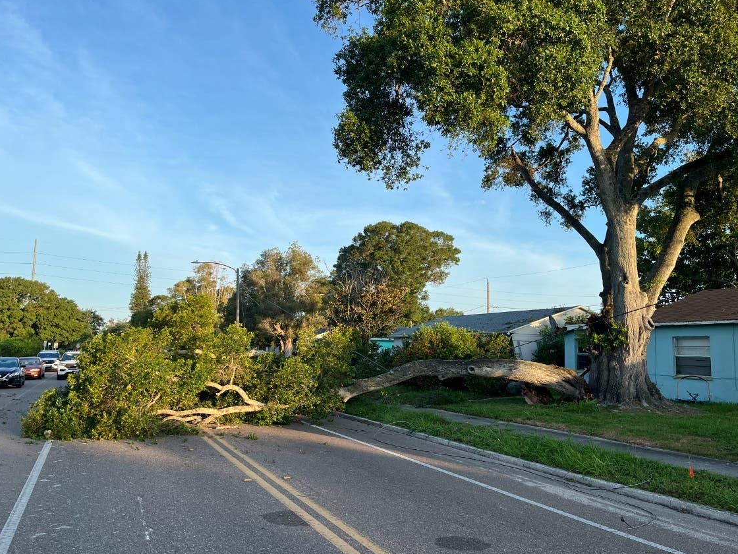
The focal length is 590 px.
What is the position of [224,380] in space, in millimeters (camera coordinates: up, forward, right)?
(-2430, 13835, -3384)

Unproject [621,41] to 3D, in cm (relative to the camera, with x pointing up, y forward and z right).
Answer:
(642, 1629, 689)

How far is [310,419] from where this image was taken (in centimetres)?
1537

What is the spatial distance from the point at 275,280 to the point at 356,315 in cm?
1226

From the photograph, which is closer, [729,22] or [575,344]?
[729,22]

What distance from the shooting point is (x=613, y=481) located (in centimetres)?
842

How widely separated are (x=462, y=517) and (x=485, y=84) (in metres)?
10.2

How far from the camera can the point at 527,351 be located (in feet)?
105

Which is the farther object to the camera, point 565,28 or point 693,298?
point 693,298

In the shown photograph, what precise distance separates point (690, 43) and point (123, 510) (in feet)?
53.1

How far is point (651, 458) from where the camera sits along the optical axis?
1020cm

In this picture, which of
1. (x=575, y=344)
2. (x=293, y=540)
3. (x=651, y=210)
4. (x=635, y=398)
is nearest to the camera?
(x=293, y=540)

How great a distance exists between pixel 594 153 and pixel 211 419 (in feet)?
41.9

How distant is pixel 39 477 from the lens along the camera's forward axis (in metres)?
8.10

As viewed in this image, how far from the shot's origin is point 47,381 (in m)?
33.2

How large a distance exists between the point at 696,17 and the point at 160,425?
16191 millimetres

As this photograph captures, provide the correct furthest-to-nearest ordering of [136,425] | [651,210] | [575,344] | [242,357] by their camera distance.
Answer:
[651,210] → [575,344] → [242,357] → [136,425]

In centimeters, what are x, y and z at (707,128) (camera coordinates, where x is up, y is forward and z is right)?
(404, 1628, 925)

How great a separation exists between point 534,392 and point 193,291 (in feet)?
175

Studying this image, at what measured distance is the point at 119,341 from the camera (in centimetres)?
1240

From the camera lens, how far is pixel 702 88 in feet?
49.9

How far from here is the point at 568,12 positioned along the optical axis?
13.8 metres
